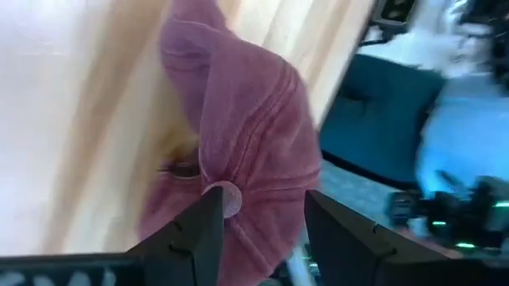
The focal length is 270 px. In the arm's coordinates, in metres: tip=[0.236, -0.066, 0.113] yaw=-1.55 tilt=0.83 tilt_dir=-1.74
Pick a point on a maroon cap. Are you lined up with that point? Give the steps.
Maroon cap: pixel (273, 181)
Going straight down, the gripper lands at: (129, 124)
Error right in the image ≈ 0.021 m
Error up in the image ≈ -0.006 m
Image right, in the arm's axes = (cos(yaw), sin(yaw)) = (cos(-1.55), sin(-1.55)) = (0.021, -1.000)
Image up, in the arm's axes = (-sin(yaw), cos(yaw)) = (1.000, 0.021)
Move = error right * image right + error up * image up = 0.021 * (0.021, -1.000) + (-0.006) * (1.000, 0.021) = (-0.006, -0.021) m
Goal = tip + move = (0.236, -0.066) + (-0.006, -0.021) = (0.230, -0.087) m
Distance to move = sqrt((-0.006)^2 + (-0.021)^2) = 0.022 m
Lined up (within 0.02 m)? 0.022 >= 0.02, so no
